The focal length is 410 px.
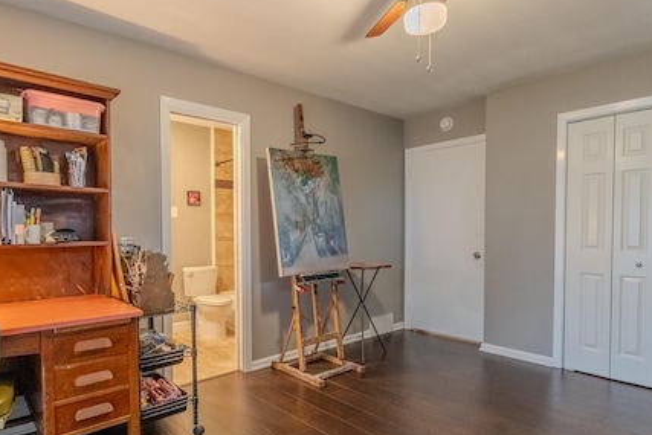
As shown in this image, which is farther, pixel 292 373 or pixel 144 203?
pixel 292 373

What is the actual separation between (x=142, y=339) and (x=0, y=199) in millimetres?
1089

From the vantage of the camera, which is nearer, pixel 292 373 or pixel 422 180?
pixel 292 373

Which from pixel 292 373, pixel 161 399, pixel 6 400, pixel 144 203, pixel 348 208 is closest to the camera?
pixel 6 400

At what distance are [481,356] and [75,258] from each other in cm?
353

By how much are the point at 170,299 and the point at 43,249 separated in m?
0.80

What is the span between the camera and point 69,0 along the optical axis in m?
2.20

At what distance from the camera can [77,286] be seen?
2.34 metres

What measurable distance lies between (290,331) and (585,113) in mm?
3003

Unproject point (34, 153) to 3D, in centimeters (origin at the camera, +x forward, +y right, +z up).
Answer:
(212, -163, 36)

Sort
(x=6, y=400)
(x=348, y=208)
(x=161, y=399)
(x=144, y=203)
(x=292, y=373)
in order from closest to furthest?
1. (x=6, y=400)
2. (x=161, y=399)
3. (x=144, y=203)
4. (x=292, y=373)
5. (x=348, y=208)

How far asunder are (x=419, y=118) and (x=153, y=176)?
3.18m

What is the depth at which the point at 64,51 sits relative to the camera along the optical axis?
239 centimetres

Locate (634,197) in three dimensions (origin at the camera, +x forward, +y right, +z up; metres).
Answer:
(3.45, 2.33, 0.13)

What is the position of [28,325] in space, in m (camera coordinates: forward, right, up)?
(1.61, -1.30, -0.47)

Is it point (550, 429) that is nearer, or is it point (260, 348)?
point (550, 429)

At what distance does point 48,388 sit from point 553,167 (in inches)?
157

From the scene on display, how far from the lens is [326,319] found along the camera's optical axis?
3.71 metres

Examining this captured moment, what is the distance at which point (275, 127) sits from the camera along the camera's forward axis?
361 cm

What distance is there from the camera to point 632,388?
3.32 m

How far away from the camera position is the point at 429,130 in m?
4.77

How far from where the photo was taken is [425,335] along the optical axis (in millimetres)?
4656

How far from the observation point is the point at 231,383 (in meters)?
3.05
